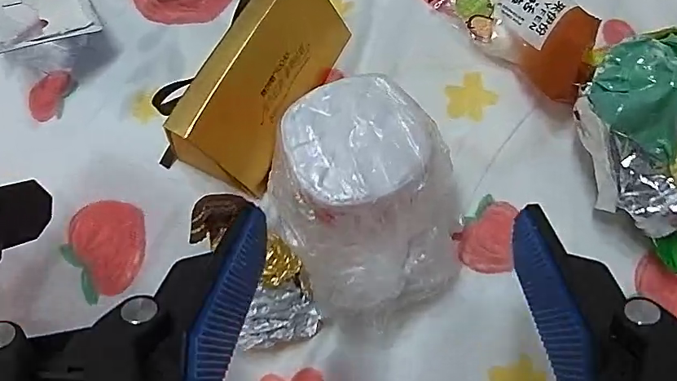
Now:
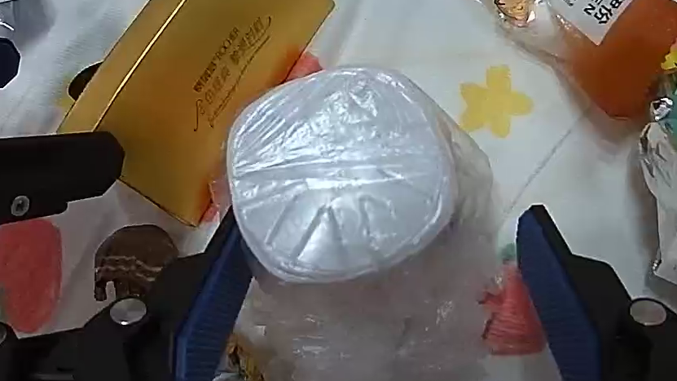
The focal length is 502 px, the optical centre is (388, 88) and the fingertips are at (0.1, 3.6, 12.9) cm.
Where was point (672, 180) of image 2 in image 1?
[597, 136]
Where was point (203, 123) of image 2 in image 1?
[266, 119]
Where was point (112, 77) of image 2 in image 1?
[203, 89]
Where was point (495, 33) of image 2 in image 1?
[469, 49]
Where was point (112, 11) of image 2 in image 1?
[172, 43]
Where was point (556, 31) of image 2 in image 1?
[512, 44]
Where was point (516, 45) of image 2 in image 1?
[484, 56]
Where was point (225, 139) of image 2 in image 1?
[278, 130]
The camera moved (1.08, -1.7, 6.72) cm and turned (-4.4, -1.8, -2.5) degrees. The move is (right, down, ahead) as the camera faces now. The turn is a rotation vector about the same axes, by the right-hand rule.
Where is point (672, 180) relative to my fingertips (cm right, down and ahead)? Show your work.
Match in image 1: (597, 136)
Lens distortion: too large to triangulate
Estimated depth ≈ 12.0 cm
Right of the camera ≈ 7.8 cm
Down from the camera ≈ 2.5 cm
From the fingertips = (right, down, depth) - fingertips = (7.8, 2.5, 12.0) - (0.1, 3.6, 12.9) = (7.7, -1.1, -0.9) cm
Is that point where the fingertips would close? no
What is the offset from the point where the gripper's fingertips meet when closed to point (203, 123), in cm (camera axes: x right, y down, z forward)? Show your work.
Match in image 1: (266, 119)
Lens distortion: too large to triangulate
Estimated depth ≈ 14.6 cm
Right of the camera ≈ -5.7 cm
Down from the camera ≈ 1.1 cm
From the fingertips = (right, down, depth) - fingertips = (-5.7, 1.1, 14.6) - (0.1, 3.6, 12.9) = (-5.8, -2.5, 1.7) cm
Is that point where the fingertips would close? no
